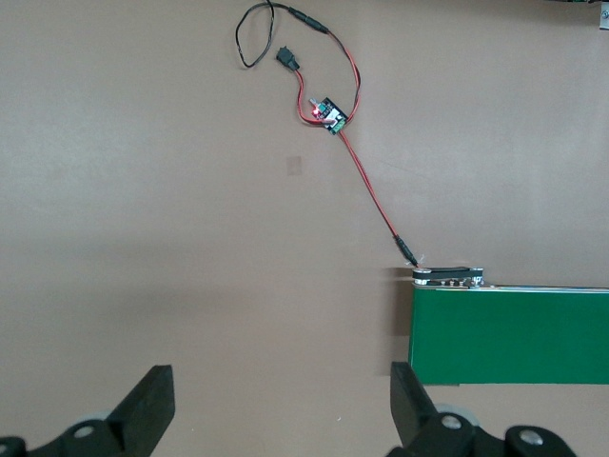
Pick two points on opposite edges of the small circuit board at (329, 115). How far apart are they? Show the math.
True span: about 6.4 cm
Opposite edges: (313, 98), (341, 127)
Span in pixels = sqrt((341 - 313)^2 + (127 - 98)^2) = 40 px
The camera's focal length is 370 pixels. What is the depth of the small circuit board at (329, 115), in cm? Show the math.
Depth = focal length * true span / span in pixels = 370 * 6.4 / 40 = 59.2 cm
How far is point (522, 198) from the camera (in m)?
0.613
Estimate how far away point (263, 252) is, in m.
0.598
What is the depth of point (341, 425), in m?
0.639
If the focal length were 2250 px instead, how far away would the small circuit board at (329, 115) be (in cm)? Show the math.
Depth = focal length * true span / span in pixels = 2250 * 6.4 / 40 = 360.0 cm
